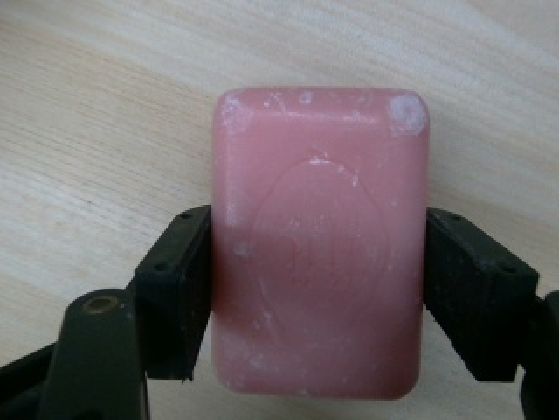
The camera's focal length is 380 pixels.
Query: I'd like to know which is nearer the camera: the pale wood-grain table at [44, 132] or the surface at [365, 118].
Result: the surface at [365, 118]
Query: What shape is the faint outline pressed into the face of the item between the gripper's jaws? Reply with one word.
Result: Oval
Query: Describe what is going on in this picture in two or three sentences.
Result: A black two-fingered gripper is positioned with its jaws on either side of a pink bar that looks like soap. The bar has rounded corners, some whitish marks and a faint oval imprint. Below it is a pale surface with a wood-grain look.
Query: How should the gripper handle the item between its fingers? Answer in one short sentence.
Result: Hold it firmly but gently by its two long sides, since it looks like soap and could slip or dent.
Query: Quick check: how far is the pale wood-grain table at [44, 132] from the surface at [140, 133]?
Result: approximately 3.3 cm
